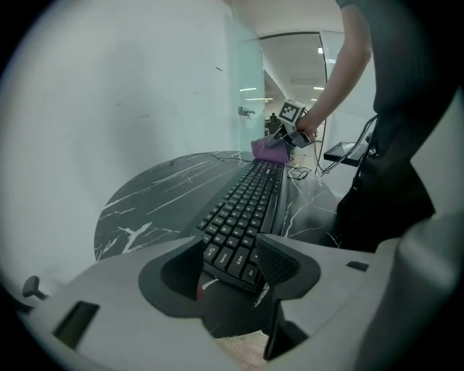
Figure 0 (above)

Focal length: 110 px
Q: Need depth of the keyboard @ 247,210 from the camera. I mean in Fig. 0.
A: 204 mm
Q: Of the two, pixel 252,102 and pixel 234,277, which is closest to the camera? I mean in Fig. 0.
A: Pixel 234,277
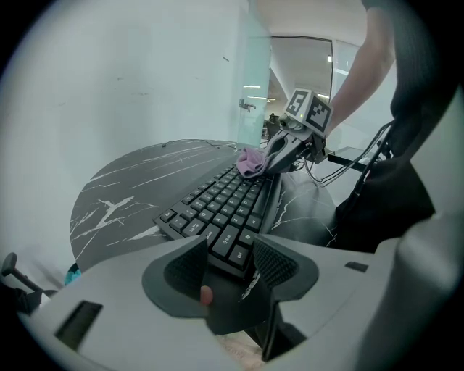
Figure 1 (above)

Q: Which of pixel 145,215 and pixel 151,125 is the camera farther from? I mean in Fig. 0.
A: Pixel 151,125
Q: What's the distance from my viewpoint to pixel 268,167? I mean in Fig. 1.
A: 234 mm
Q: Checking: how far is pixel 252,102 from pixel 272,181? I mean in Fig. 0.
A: 1008 mm
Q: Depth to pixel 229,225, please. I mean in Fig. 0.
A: 177 mm
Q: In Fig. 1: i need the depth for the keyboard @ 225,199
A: 166 mm
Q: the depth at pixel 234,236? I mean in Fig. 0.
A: 159 mm
